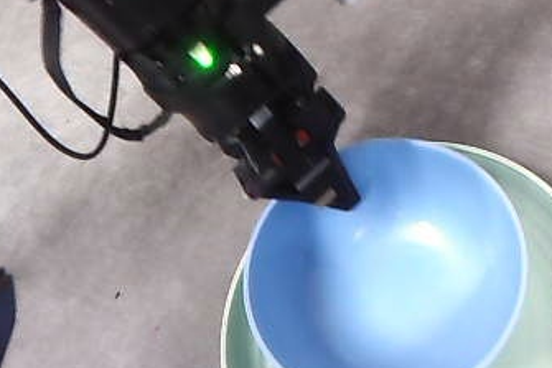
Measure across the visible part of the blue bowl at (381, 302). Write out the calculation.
True span ≈ 13.3 cm
Opposite edges: (274, 362), (503, 194)
Span in pixels = sqrt((503 - 274)^2 + (362 - 194)^2) = 284 px
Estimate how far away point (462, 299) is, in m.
0.373
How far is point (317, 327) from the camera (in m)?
0.380
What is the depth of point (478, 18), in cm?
49.0
